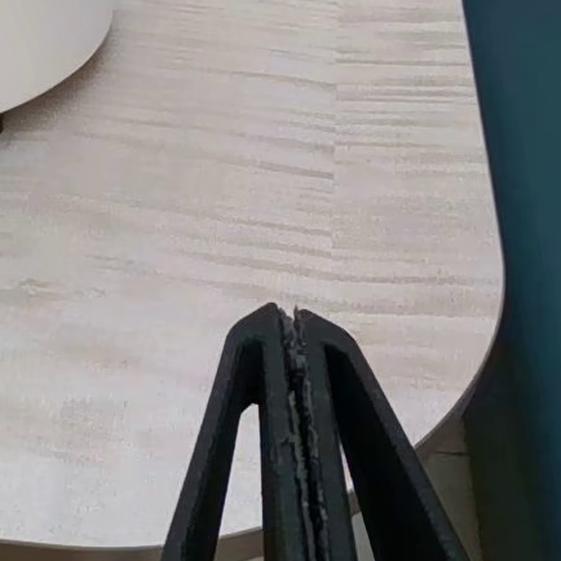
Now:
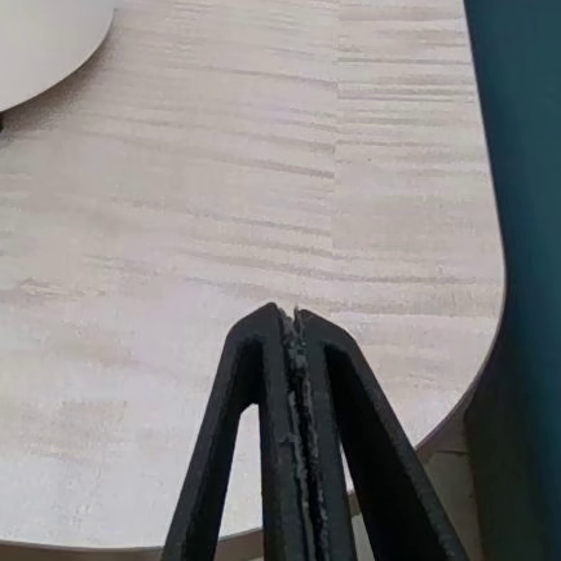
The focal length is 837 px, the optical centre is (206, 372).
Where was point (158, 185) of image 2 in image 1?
[157, 186]
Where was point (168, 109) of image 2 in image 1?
[168, 110]
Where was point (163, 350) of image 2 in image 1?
[163, 350]
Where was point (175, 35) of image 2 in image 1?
[174, 37]
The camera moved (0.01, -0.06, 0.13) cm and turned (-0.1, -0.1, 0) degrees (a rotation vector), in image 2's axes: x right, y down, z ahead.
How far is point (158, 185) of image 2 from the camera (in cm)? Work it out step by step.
Same point in image 1: (157, 186)
Lens distortion: small
With the camera's turn undone = (157, 186) rotated by (0.1, 0.1, 0) degrees = (158, 184)
Shift in y = 184 - 185 = -1 px, too small to triangulate
Depth ≈ 36.3 cm
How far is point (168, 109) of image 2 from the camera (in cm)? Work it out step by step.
Same point in image 1: (168, 110)
Lens distortion: small
With the camera's turn undone = (168, 110) rotated by (0.1, 0.1, 0) degrees = (169, 108)
Shift in x = 169 - 168 = 1 px, too small to triangulate
Depth ≈ 39.8 cm
